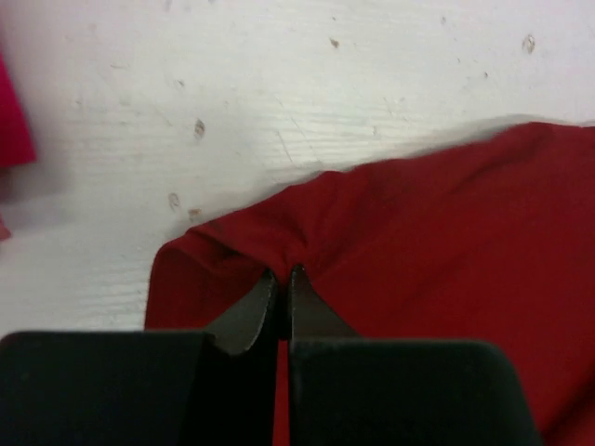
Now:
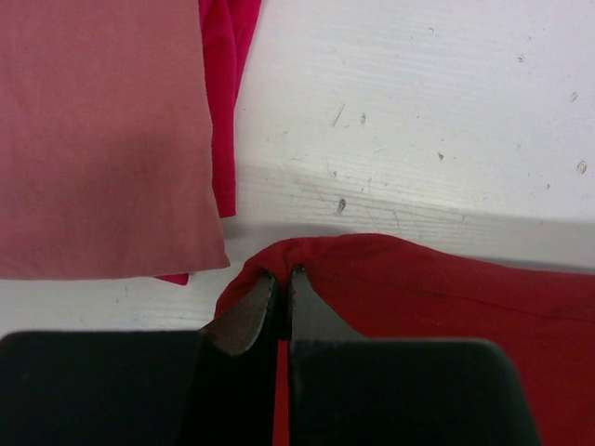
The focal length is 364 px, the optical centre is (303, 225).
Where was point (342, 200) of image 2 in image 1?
[199, 122]
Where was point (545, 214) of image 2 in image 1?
[483, 114]
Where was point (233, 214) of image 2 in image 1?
[33, 160]
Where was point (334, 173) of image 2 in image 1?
[180, 83]
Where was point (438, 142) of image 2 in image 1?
[329, 23]
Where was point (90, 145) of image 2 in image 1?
out of view
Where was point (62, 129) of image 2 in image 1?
out of view
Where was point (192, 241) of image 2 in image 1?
out of view
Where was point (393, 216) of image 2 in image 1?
[277, 137]
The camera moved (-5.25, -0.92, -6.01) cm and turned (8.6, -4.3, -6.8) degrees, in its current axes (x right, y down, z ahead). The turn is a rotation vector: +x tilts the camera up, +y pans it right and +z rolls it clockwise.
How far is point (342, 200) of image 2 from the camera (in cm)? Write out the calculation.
In image 1: (199, 122)
Lens distortion: small
Corrected for the turn = (199, 122) rotated by (-8.6, 4.3, 6.8) degrees = (240, 171)
Parallax in x = 240 − 342 = -102 px
Pixels from centre = 240 − 303 = -63 px
Depth = (focal length × move right − pixels from centre × move ahead) / parallax = (364 × (-5.25) − (-63) × (-6.01)) / (-102) = (-1911 − 378.63) / (-102) = -2289.63 / (-102) = 22.4 cm
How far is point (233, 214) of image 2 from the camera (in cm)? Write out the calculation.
In image 1: (33, 160)
Lens distortion: small
Corrected for the turn = (33, 160) rotated by (-8.6, 4.3, 6.8) degrees = (84, 189)
Parallax in x = 84 − 233 = -149 px
Pixels from centre = 84 − 303 = -219 px
Depth = (focal length × move right − pixels from centre × move ahead) / parallax = (364 × (-5.25) − (-219) × (-6.01)) / (-149) = (-1911 − 1316.19) / (-149) = -3227.19 / (-149) = 21.7 cm
